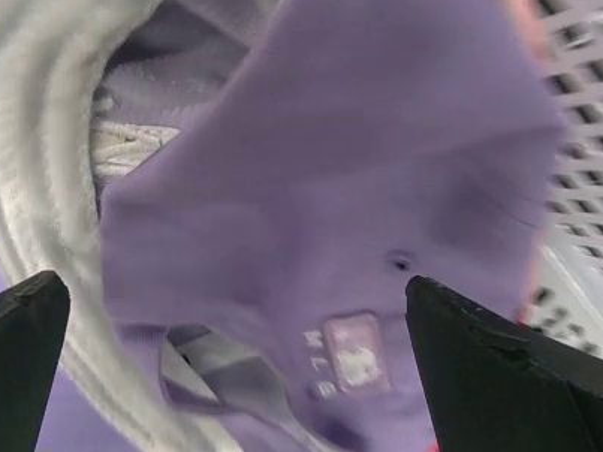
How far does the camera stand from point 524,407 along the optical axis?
0.093 meters

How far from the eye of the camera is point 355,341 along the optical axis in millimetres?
182

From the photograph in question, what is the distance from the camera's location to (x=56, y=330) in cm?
13.0

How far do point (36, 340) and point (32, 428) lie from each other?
0.019 m

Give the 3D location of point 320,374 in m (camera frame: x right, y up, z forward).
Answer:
(0.006, -0.047, 0.185)

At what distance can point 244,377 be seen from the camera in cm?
18.9

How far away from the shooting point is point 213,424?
180 millimetres

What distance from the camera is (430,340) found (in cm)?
13.2

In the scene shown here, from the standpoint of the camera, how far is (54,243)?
0.501 feet

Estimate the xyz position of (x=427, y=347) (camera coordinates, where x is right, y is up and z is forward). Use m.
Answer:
(0.028, -0.027, 0.134)

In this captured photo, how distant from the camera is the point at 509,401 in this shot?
98 mm

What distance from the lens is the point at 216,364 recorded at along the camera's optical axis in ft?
0.621

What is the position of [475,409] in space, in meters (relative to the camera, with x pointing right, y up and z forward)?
(0.032, -0.034, 0.111)
